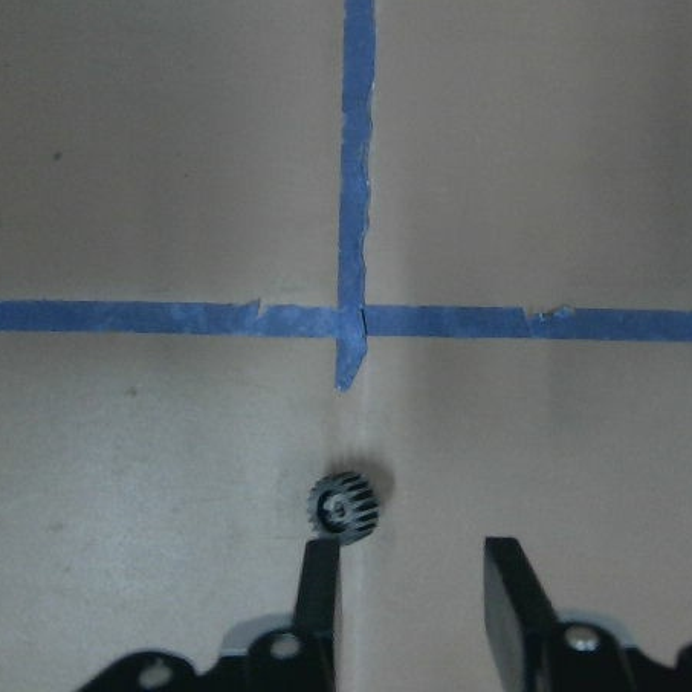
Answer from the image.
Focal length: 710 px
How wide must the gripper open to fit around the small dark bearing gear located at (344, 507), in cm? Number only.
2.2

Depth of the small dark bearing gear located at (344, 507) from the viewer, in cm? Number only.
23.0

